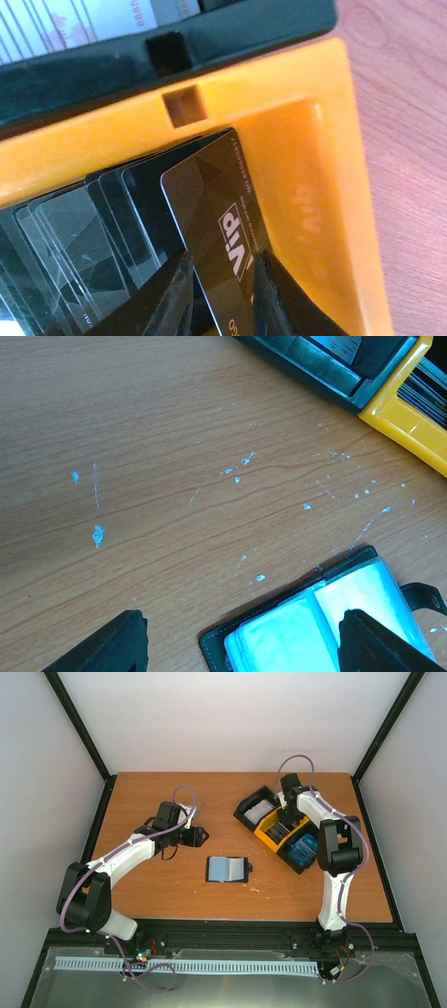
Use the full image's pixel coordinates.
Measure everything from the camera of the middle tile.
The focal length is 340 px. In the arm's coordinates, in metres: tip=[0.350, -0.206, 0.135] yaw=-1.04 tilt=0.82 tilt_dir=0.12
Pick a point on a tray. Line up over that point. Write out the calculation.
Tray: at (413, 427)
Where the gripper would land: (162, 621)
Gap right in the picture ≈ 0.190 m
Gap up in the picture ≈ 0.150 m
Picture right, in the arm's axes = (cos(yaw), sin(yaw)) = (cos(-1.04), sin(-1.04)) = (0.506, -0.862)
Picture up, in the arm's axes = (-sin(yaw), cos(yaw)) = (0.862, 0.506)
Move = gap right × picture right + gap up × picture up = 0.190 × (0.506, -0.862) + 0.150 × (0.862, 0.506) = (0.225, -0.088) m
Target = tip + move = (0.350, -0.206) + (0.225, -0.088) = (0.575, -0.294) m
Length of the move = √(0.225² + (-0.088)²) = 0.242 m
Lined up to begin with (within 0.02 m)? 0.242 ≥ 0.02, so no
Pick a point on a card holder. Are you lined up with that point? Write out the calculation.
Card holder: at (309, 641)
Where the gripper would land: (162, 621)
Gap right in the picture ≈ 0.094 m
Gap up in the picture ≈ -0.014 m
Picture right, in the arm's axes = (cos(yaw), sin(yaw)) = (cos(-1.04), sin(-1.04)) = (0.506, -0.862)
Picture up, in the arm's axes = (-sin(yaw), cos(yaw)) = (0.862, 0.506)
Move = gap right × picture right + gap up × picture up = 0.094 × (0.506, -0.862) + (-0.014) × (0.862, 0.506) = (0.035, -0.088) m
Target = tip + move = (0.350, -0.206) + (0.035, -0.088) = (0.385, -0.294) m
Length of the move = √(0.035² + (-0.088)²) = 0.095 m
Lined up (within 0.02 m)? 0.095 ≥ 0.02, so no
